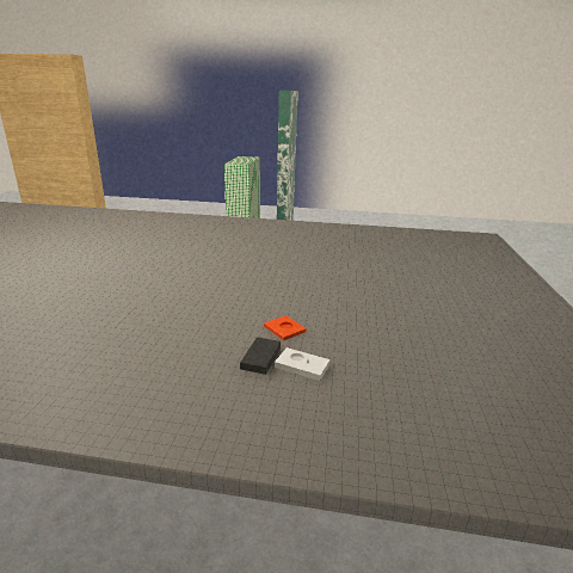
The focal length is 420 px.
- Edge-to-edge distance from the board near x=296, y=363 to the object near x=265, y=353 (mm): 7
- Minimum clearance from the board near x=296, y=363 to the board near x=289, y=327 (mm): 40
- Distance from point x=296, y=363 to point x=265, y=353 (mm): 57
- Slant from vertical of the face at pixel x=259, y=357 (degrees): 90
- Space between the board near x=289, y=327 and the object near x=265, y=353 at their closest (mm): 26
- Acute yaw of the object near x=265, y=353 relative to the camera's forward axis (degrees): 15
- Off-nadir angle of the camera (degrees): 65
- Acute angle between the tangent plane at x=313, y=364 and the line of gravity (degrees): 89
